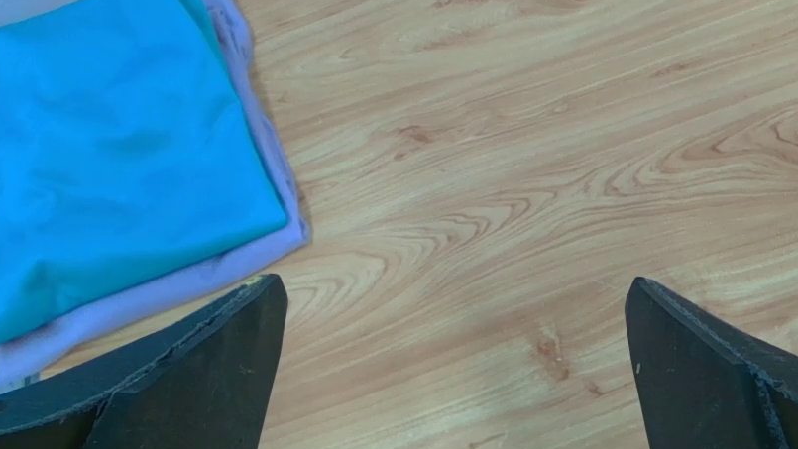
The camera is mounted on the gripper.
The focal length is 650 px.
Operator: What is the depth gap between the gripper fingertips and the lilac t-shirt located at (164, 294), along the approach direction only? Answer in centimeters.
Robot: 14.2 centimeters ahead.
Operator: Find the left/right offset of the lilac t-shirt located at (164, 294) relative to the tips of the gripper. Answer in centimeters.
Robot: 19.0 centimeters to the left to line up with the lilac t-shirt located at (164, 294).
